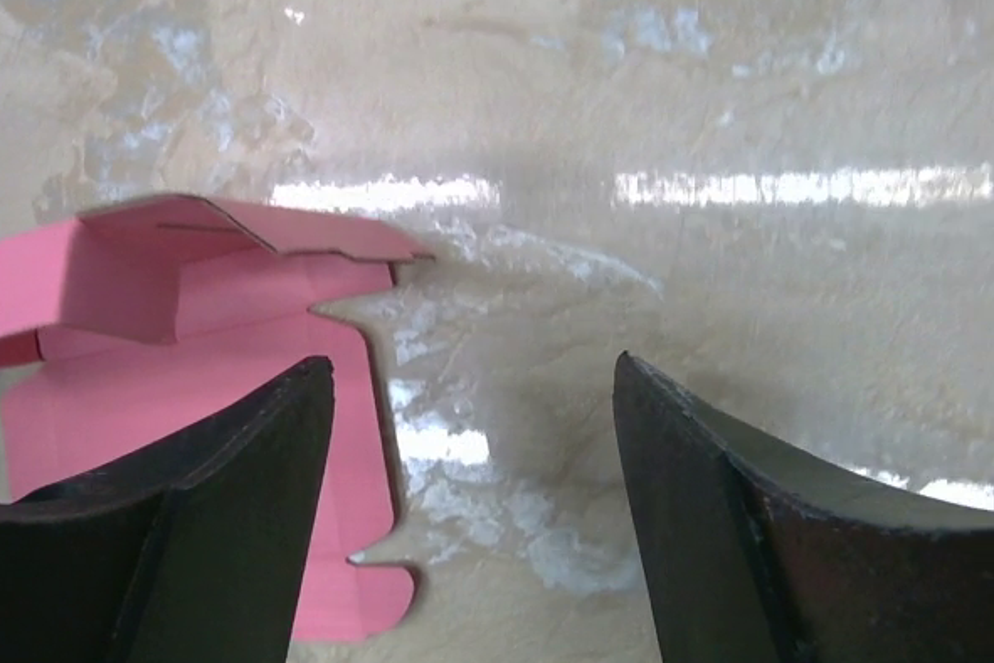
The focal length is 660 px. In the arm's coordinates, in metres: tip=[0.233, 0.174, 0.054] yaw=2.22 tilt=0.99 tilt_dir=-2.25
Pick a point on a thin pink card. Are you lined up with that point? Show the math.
Thin pink card: pixel (162, 305)
Spot straight below the gripper: (521, 364)
Offset right in the picture: about -0.071 m
Offset up in the picture: about 0.015 m
Picture right, in the arm's axes = (cos(yaw), sin(yaw)) = (cos(2.22), sin(2.22)) = (-0.605, 0.797)
Picture up, in the arm's axes = (-sin(yaw), cos(yaw)) = (-0.797, -0.605)
Move = offset right * picture right + offset up * picture up = -0.071 * (-0.605, 0.797) + 0.015 * (-0.797, -0.605) = (0.031, -0.066) m
Target = tip + move = (0.233, 0.174) + (0.031, -0.066) = (0.264, 0.108) m
Length of the move = sqrt(0.031^2 + (-0.066)^2) = 0.073 m
Lined up (within 0.02 m)? 0.073 >= 0.02, so no
